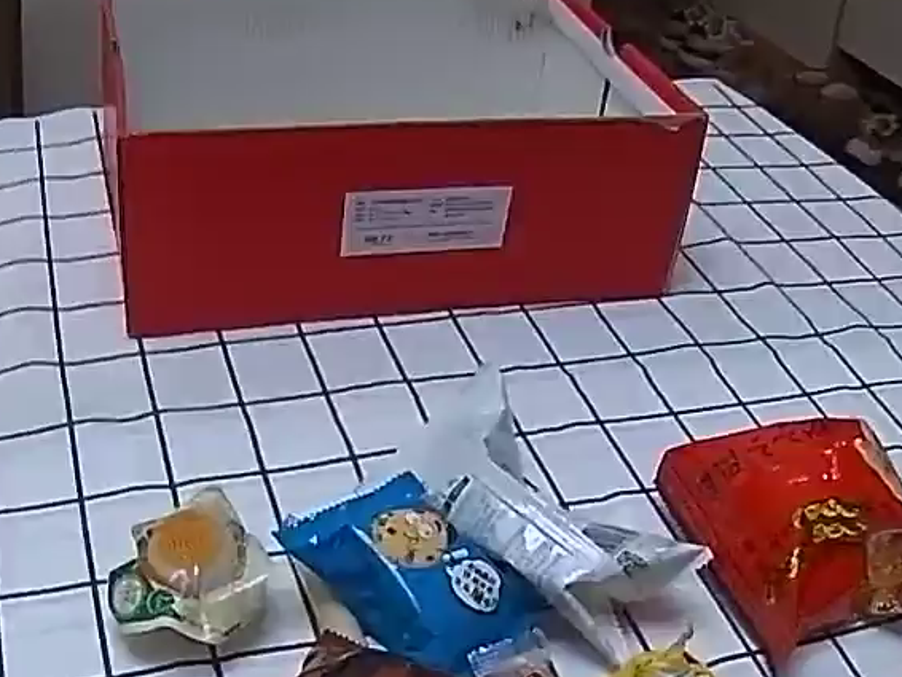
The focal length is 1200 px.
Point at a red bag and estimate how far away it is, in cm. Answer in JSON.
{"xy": [800, 534], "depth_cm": 41.7}
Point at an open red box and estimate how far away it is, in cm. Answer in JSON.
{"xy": [402, 223], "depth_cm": 54.2}
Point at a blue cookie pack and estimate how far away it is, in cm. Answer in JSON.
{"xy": [410, 566], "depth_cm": 40.2}
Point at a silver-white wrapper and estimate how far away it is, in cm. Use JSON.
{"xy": [529, 510], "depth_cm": 42.3}
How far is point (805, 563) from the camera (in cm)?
41.8
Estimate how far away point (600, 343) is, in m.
0.583
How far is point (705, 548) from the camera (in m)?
0.459
